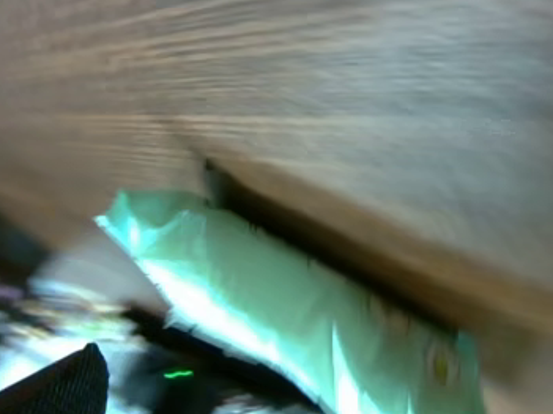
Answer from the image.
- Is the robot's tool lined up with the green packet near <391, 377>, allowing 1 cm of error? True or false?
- false
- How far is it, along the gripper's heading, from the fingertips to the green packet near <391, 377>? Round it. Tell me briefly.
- Looks like 2 cm.
